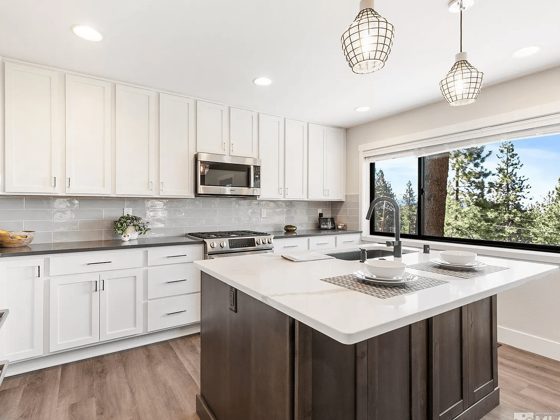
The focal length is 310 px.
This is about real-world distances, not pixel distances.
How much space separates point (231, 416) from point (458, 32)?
2655mm

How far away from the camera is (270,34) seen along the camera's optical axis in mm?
2081

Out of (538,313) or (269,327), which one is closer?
(269,327)

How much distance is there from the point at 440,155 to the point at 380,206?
3.40ft

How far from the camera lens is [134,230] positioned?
3.00 m

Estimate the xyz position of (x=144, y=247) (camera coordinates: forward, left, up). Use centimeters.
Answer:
(272, 119, -33)

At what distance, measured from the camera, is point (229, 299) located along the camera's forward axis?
1.55 metres

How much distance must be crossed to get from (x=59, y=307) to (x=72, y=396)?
666mm

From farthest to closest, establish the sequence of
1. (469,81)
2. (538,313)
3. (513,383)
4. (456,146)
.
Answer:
(456,146) → (538,313) → (513,383) → (469,81)

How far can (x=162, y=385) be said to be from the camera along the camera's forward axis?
7.07 feet

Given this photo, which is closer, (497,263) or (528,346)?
(497,263)

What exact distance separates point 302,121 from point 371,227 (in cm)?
173

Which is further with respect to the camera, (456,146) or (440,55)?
(456,146)

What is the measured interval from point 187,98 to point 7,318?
7.82 ft

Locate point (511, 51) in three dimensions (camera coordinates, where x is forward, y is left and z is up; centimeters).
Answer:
(231, -170, 117)

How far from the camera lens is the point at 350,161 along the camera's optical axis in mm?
4513

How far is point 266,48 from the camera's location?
2258 mm

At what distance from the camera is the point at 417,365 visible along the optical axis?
1.41 m

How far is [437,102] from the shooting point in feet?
11.2

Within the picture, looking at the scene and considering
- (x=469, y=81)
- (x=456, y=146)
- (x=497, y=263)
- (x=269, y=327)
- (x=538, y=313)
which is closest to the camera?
(x=269, y=327)

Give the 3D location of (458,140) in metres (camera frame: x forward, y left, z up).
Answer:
(3.23, -1.83, 0.72)

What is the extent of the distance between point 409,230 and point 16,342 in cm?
391

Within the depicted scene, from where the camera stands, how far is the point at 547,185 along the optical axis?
2.78m
